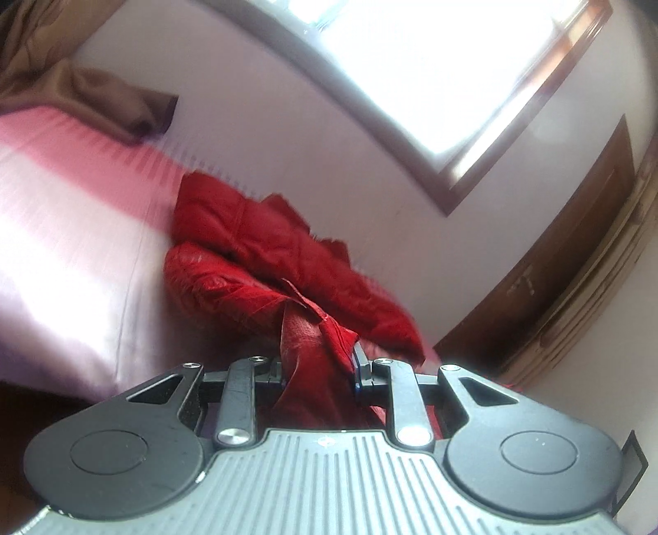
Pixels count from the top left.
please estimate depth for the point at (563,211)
~99.8 cm

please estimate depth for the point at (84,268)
~22.1 cm

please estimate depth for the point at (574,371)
~125.2 cm

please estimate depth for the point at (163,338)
~24.9 cm

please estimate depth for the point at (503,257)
~105.1 cm

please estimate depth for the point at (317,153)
~74.8 cm

